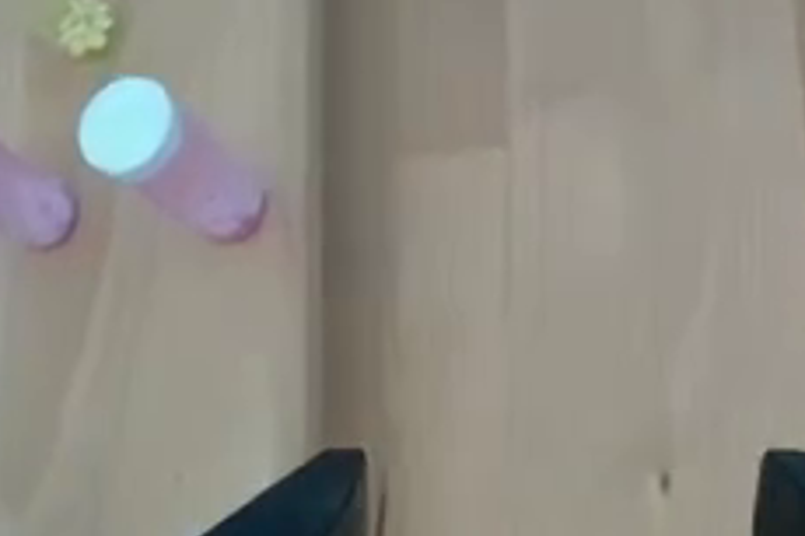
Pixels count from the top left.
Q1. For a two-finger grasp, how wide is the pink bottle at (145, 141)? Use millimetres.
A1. 24 millimetres

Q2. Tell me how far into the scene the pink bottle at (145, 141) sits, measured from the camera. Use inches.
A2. 11 inches

